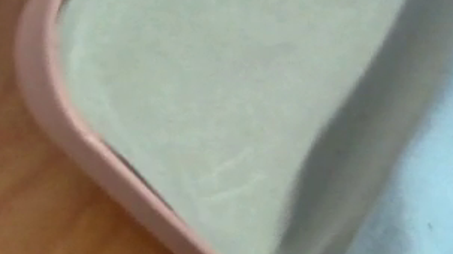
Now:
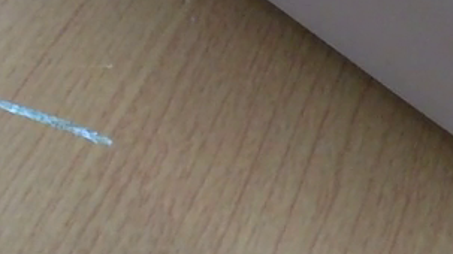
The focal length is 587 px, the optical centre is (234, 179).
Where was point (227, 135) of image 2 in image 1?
out of view
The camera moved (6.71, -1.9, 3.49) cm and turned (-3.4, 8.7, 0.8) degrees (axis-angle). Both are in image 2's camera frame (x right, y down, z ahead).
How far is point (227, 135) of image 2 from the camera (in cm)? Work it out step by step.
In image 1: out of view, so can't triangulate
Estimated depth ≈ 11.9 cm
